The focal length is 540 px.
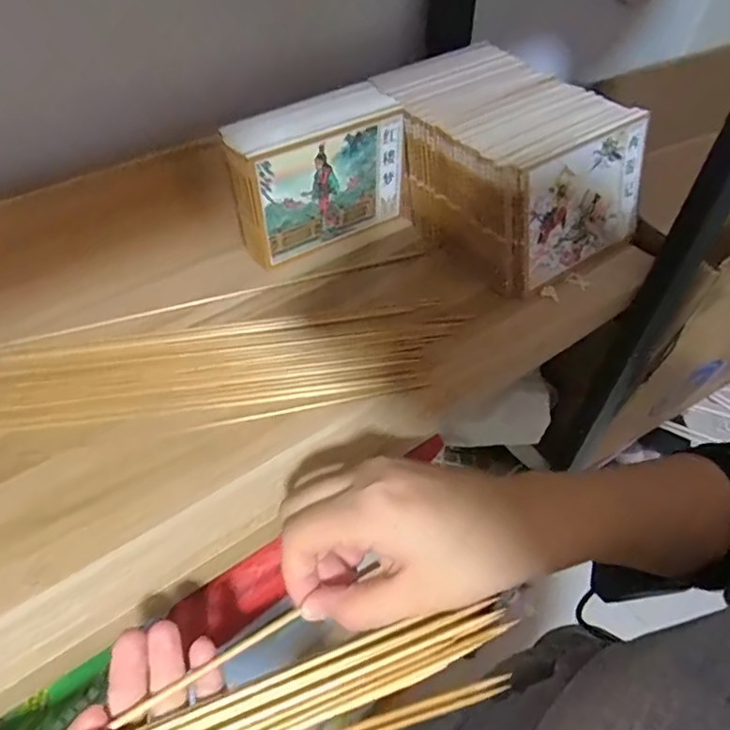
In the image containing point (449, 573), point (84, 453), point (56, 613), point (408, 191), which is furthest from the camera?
point (408, 191)

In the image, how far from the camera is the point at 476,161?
38.9 cm

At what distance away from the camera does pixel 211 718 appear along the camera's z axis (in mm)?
252

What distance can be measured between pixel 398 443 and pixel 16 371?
27.9 centimetres

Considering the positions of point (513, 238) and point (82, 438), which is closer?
point (82, 438)

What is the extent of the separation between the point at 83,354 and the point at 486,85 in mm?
385

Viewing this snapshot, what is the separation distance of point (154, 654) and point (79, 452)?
154mm

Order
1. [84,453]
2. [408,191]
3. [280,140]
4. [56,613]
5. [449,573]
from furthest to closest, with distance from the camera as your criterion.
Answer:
[408,191] > [280,140] > [84,453] > [56,613] > [449,573]

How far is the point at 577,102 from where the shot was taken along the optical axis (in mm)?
431

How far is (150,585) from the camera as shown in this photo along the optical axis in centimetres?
29.2

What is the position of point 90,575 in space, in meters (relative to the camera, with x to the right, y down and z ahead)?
(-0.149, 0.114, 0.295)

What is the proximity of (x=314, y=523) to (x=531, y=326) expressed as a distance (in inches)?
10.30

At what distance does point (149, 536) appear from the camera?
0.31m

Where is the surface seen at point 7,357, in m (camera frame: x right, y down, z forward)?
(-0.265, -0.006, 0.402)

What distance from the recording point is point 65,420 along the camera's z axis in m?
0.36

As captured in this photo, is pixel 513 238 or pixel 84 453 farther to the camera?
pixel 513 238

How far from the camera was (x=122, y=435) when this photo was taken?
13.98 inches

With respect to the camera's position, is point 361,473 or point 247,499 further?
point 247,499

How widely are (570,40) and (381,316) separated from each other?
2.163 ft

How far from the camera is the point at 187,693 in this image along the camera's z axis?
25.7cm

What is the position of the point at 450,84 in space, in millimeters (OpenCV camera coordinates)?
(72, -234, 454)

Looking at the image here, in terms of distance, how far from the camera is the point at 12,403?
0.37 m

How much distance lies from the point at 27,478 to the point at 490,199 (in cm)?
36.2
